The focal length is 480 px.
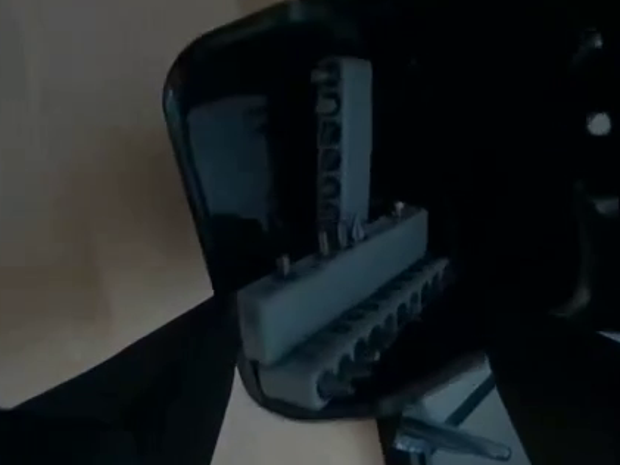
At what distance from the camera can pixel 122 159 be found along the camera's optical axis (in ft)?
0.555

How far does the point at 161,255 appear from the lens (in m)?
0.178

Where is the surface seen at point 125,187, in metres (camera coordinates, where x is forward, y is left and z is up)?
(0.169, 0.066, 0.016)

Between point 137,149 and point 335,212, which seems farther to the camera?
point 137,149

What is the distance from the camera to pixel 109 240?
0.541 feet

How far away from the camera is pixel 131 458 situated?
2.42 inches

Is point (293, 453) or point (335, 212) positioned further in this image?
point (293, 453)

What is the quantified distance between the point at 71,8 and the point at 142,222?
0.076 metres

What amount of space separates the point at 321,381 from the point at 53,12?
144 mm

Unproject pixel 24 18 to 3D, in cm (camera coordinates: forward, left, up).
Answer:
(14.7, 9.0, 6.7)

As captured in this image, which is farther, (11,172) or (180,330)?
(11,172)

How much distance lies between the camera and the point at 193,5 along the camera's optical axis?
0.630ft

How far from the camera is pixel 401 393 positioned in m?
0.118

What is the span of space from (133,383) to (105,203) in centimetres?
11.4

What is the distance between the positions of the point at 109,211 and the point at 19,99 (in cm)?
4.4

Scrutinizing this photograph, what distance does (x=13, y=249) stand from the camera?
144mm

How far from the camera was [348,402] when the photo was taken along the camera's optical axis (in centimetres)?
11.3

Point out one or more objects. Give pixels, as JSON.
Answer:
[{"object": "small black bin", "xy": [223, 167]}]
